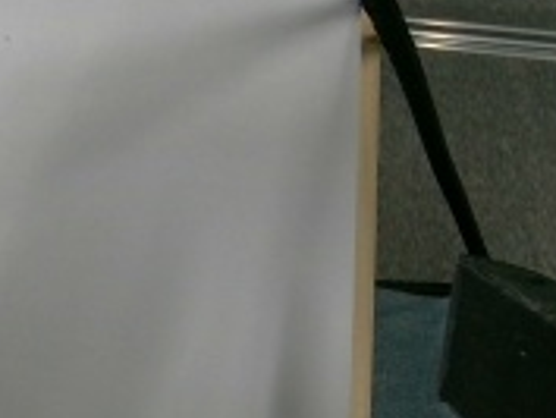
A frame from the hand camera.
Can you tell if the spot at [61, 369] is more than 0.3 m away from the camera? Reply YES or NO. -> NO
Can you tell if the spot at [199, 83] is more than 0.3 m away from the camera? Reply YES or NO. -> NO
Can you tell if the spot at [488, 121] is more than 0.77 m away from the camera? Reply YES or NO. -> YES
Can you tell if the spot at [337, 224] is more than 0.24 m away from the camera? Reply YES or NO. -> NO
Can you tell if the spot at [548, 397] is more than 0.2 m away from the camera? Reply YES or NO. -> NO
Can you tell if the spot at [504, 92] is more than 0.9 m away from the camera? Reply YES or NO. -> YES
